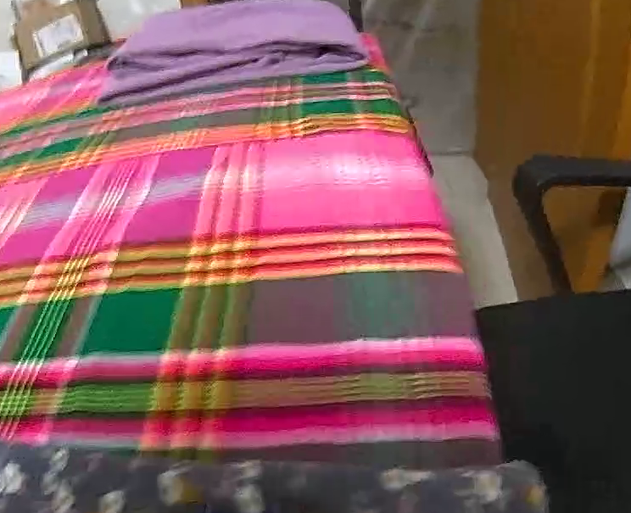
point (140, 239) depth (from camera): 0.234 meters.
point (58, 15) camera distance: 1.117 meters.
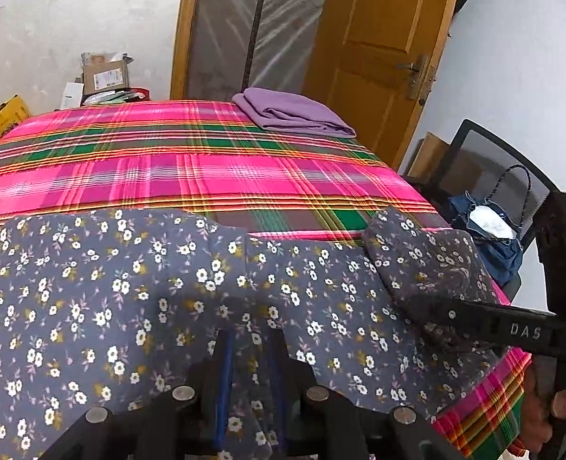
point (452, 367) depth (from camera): 0.185 meters.
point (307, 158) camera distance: 0.439 meters.
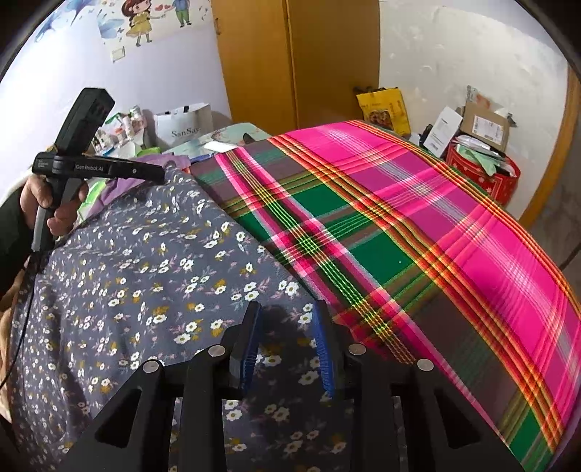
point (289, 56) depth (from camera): 0.628 meters.
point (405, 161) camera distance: 0.236 meters.
